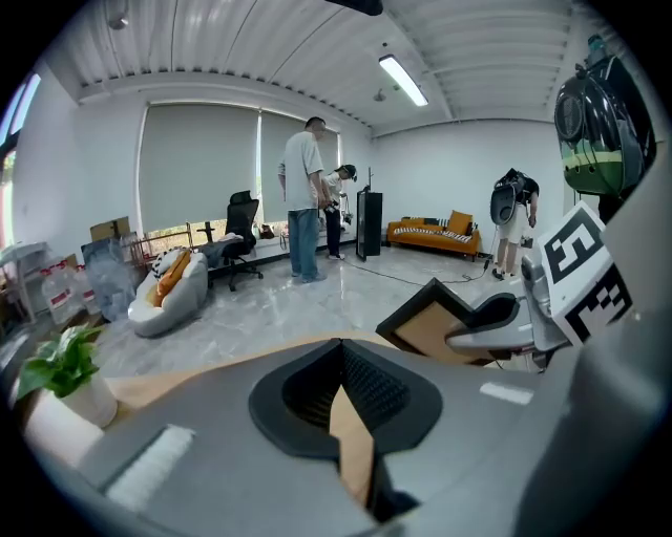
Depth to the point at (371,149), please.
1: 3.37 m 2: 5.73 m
1
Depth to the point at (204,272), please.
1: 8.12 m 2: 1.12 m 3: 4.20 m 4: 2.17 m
2
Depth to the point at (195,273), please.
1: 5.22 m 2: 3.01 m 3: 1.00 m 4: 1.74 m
3
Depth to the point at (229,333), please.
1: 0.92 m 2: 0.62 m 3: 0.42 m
1
